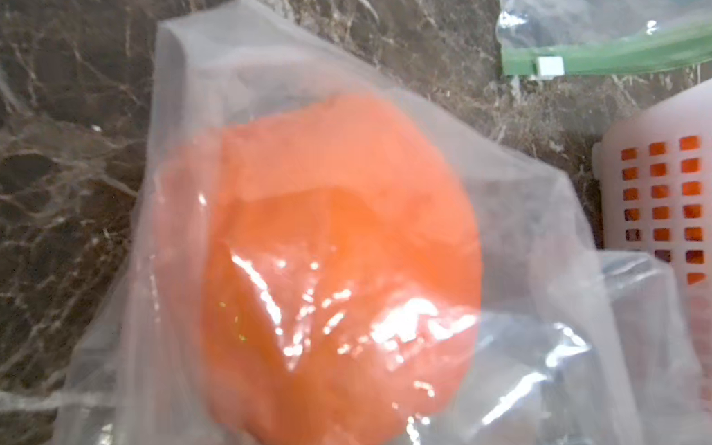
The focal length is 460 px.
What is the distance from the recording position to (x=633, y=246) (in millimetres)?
294

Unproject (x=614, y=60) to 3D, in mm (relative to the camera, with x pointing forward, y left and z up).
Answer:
(269, -125, 76)

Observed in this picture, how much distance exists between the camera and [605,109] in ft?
1.099

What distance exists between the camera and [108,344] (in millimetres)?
110

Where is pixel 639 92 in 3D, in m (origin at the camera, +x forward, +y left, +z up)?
(0.374, -0.189, 0.084)

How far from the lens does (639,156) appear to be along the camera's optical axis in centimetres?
28.9

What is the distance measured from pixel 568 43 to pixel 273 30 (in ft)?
0.566

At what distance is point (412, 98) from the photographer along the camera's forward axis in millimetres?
201

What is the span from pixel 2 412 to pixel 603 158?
0.316 m

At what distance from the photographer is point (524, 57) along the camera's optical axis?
9.99 inches

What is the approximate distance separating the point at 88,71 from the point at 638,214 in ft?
0.945

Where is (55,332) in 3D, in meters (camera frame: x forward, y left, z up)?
(0.102, 0.074, -0.026)

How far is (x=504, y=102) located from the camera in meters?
0.252

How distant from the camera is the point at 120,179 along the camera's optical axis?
0.378ft

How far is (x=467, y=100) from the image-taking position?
230mm

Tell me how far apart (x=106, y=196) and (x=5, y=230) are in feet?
0.083
